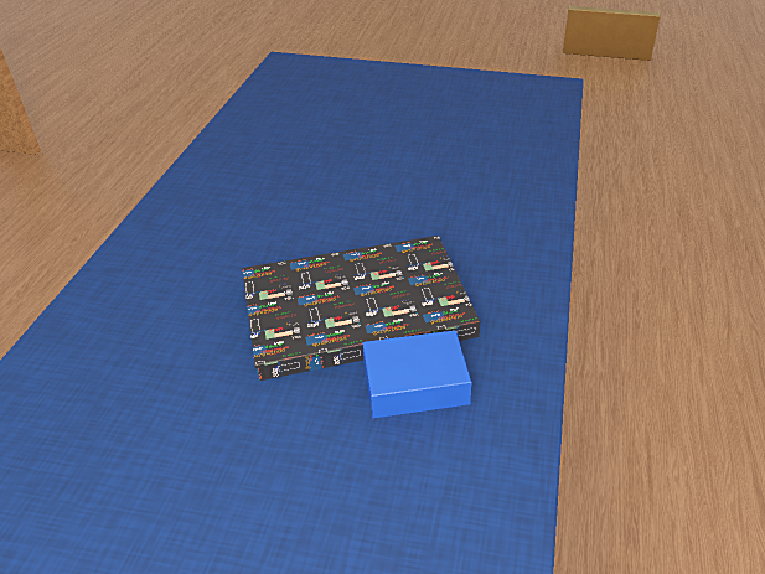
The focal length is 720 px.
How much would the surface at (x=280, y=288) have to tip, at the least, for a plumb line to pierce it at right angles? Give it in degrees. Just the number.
0

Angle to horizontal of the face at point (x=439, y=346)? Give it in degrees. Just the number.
0

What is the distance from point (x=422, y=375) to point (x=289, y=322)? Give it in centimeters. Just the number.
14

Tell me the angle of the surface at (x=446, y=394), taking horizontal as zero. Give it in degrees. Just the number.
90

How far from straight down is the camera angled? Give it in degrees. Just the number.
49

